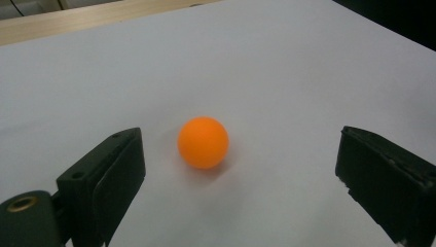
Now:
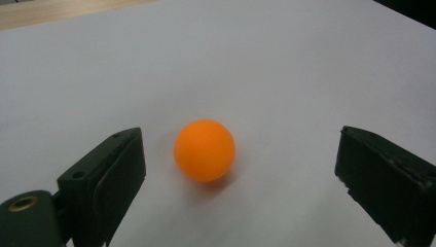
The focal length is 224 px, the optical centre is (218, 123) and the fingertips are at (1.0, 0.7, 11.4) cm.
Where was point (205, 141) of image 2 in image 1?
[204, 134]
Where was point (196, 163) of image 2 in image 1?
[197, 153]
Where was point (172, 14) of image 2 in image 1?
[173, 25]
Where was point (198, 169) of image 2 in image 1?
[198, 159]
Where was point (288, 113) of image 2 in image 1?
[281, 113]
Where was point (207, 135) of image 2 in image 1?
[205, 130]
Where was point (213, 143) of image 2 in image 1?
[210, 137]
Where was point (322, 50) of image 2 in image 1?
[315, 57]
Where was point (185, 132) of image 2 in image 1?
[186, 128]
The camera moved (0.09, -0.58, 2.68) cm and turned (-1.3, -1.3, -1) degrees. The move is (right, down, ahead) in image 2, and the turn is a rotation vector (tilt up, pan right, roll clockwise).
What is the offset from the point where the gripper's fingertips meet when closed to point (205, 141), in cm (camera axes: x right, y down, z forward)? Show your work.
Match in image 1: (204, 134)
Lens distortion: small
With the camera's turn undone = (204, 134) rotated by (1.3, 1.3, 1) degrees = (209, 129)
Disparity in y = 129 − 141 = -12 px
Pixels from centre = 129 − 123 = 6 px
Depth = (focal length × move down − pixels from centre × move ahead) / disparity = (224 × (-0.58) − 6 × 2.68) / (-12) = (-129.92 − 16.08) / (-12) = -146 / (-12) = 12.2 cm
Right of the camera = (x − centre x) × depth / focal length = (205 − 218) × 12.2 / 224 = -0.7 cm
Down from the camera = (y − centre y) × depth / focal length = (141 − 123) × 12.2 / 224 = 1.0 cm
Offset = (right, down, depth) − fingertips = (-0.7, 1.0, 12.2) − (1.0, 0.7, 11.4) = (-1.7, 0.3, 0.8) cm
Would closing now pinch that exact spot? maybe
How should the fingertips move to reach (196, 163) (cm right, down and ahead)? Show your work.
Match in image 1: (197, 153)
Lens distortion: small, but there's too little parallax to triangulate reliably
Estimated depth ≈ 13.2 cm
Right of the camera = (x − centre x) × depth / focal length = (196 − 218) × 13.2 / 224 = -1.3 cm
Down from the camera = (y − centre y) × depth / focal length = (163 − 123) × 13.2 / 224 = 2.4 cm
Offset = (right, down, depth) − fingertips = (-1.3, 2.4, 13.2) − (1.0, 0.7, 11.4) = (-2.3, 1.7, 1.8) cm
Would closing now pinch that exact spot? no
